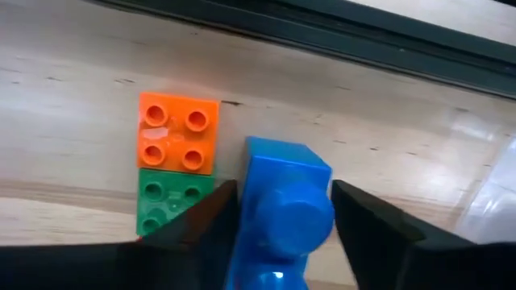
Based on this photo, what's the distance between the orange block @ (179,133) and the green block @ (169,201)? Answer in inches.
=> 1.2 inches.
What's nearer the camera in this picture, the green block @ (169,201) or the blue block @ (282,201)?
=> The blue block.
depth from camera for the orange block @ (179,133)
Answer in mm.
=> 110 millimetres.
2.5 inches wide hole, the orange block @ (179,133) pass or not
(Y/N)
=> Y.
